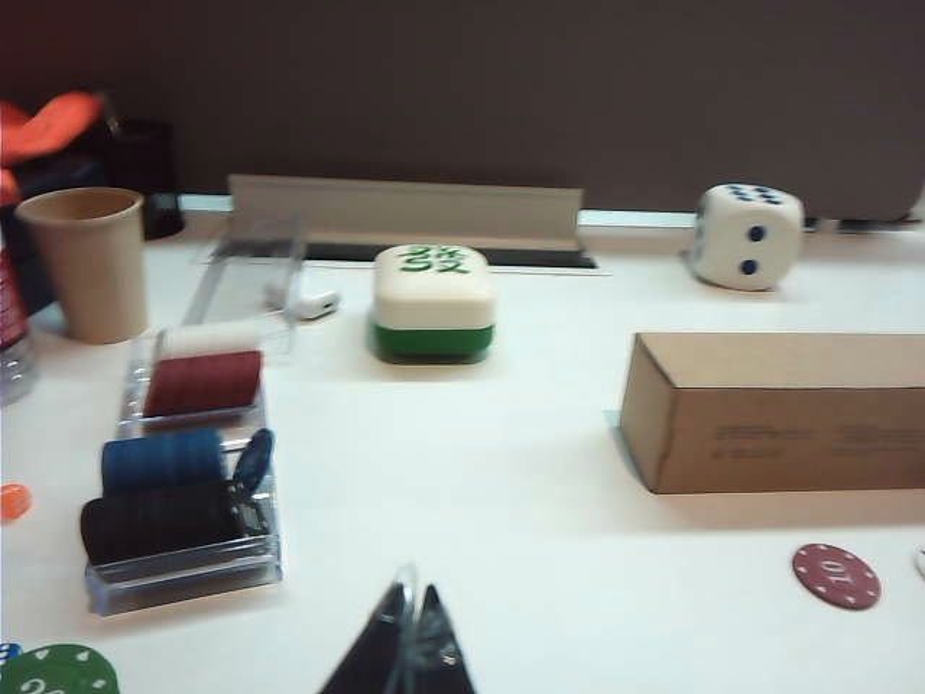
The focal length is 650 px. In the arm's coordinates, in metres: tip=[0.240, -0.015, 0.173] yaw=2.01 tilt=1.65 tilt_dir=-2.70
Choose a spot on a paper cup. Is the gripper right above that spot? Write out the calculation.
Paper cup: at (87, 260)
Spot straight below the gripper: below the image
Gap right in the image: about -0.244 m
Gap up in the image: about 0.338 m
Image right, in the arm's axes = (cos(yaw), sin(yaw)) = (cos(2.01), sin(2.01)) = (-0.425, 0.905)
Image up, in the arm's axes = (-sin(yaw), cos(yaw)) = (-0.905, -0.425)
Move = gap right * image right + gap up * image up = -0.244 * (-0.425, 0.905) + 0.338 * (-0.905, -0.425) = (-0.202, -0.364) m
Target = tip + move = (0.240, -0.015) + (-0.202, -0.364) = (0.038, -0.379) m
Distance to move = sqrt((-0.202)^2 + (-0.364)^2) = 0.416 m
Lined up (within 0.02 m)? 0.416 >= 0.02, so no
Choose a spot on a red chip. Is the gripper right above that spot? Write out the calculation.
Red chip: at (837, 576)
Spot straight below the gripper: below the image
Gap right in the image: about 0.180 m
Gap up in the image: about 0.169 m
Image right, in the arm's axes = (cos(yaw), sin(yaw)) = (cos(2.01), sin(2.01)) = (-0.425, 0.905)
Image up, in the arm's axes = (-sin(yaw), cos(yaw)) = (-0.905, -0.425)
Move = gap right * image right + gap up * image up = 0.180 * (-0.425, 0.905) + 0.169 * (-0.905, -0.425) = (-0.229, 0.091) m
Target = tip + move = (0.240, -0.015) + (-0.229, 0.091) = (0.011, 0.076) m
Distance to move = sqrt((-0.229)^2 + 0.091^2) = 0.246 m
Lined up (within 0.02 m)? 0.246 >= 0.02, so no
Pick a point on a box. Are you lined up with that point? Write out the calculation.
Box: at (779, 414)
Spot straight below the gripper: below the image
Gap right in the image: about 0.165 m
Gap up in the image: about 0.227 m
Image right, in the arm's axes = (cos(yaw), sin(yaw)) = (cos(2.01), sin(2.01)) = (-0.425, 0.905)
Image up, in the arm's axes = (-sin(yaw), cos(yaw)) = (-0.905, -0.425)
Move = gap right * image right + gap up * image up = 0.165 * (-0.425, 0.905) + 0.227 * (-0.905, -0.425) = (-0.276, 0.053) m
Target = tip + move = (0.240, -0.015) + (-0.276, 0.053) = (-0.036, 0.038) m
Distance to move = sqrt((-0.276)^2 + 0.053^2) = 0.281 m
Lined up (within 0.02 m)? 0.281 >= 0.02, so no
